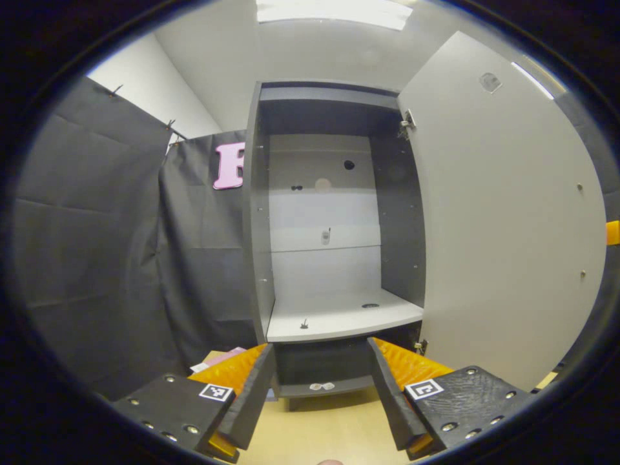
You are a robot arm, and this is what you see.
Question: What's the distance to the point at (437, 196) from the camera position?
A. 35.2 cm
B. 62.9 cm
C. 112.3 cm
D. 19.7 cm
Answer: A

Question: What's the distance to the point at (364, 234) from the camera position?
A. 71.9 cm
B. 125.2 cm
C. 218.1 cm
Answer: A

Question: What's the distance to the point at (346, 142) from the camera position?
A. 74.1 cm
B. 109.7 cm
Answer: A

Question: What's the distance to the point at (250, 125) from the camera position?
A. 79.4 cm
B. 36.8 cm
C. 17.1 cm
Answer: B

Question: What's the distance to the point at (210, 329) from the camera position?
A. 151.2 cm
B. 88.6 cm
C. 258.1 cm
D. 51.9 cm
Answer: B

Question: What's the distance to the point at (206, 181) from the camera position?
A. 221.4 cm
B. 106.8 cm
Answer: B

